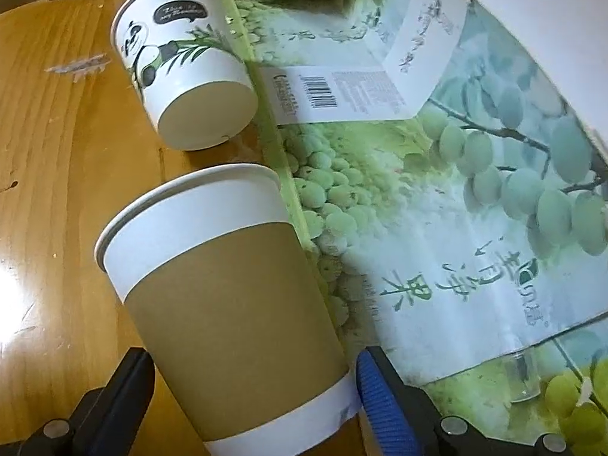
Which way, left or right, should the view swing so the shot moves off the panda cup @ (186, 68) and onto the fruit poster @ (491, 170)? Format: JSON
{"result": "right"}
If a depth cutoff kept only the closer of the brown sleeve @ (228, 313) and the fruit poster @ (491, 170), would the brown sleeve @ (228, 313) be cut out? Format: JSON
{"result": "no"}
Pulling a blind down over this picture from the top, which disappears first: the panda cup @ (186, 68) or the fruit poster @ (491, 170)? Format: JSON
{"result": "the panda cup"}
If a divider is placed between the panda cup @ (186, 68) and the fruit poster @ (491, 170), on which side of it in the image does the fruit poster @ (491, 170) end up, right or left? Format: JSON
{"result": "right"}
